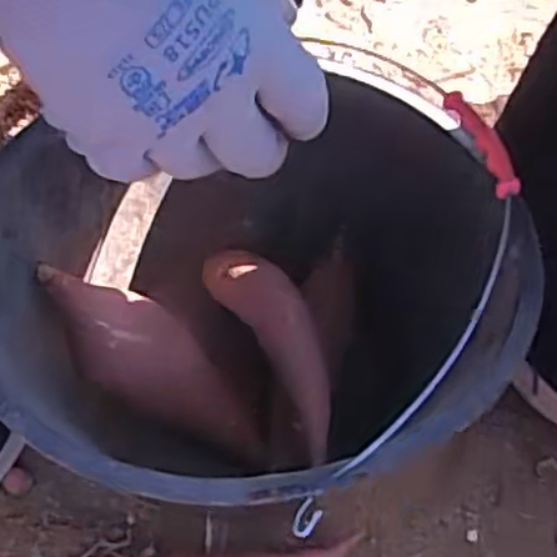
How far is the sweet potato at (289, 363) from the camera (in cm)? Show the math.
Edges: (219, 252), (325, 458)
Real size: about 15.0 cm
Apparent size = sqrt((325 - 219)^2 + (458 - 252)^2) = 232 px
Focal length: about 820 px
Distance = focal length * real size / apparent size = 820 * 15.0 / 232 = 53.0 cm
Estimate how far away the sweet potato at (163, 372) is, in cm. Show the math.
Edges: (37, 276), (255, 408)
Real size: about 16.4 cm
Apparent size = sqrt((255 - 37)^2 + (408 - 276)^2) = 255 px
Distance = focal length * real size / apparent size = 820 * 16.4 / 255 = 52.7 cm
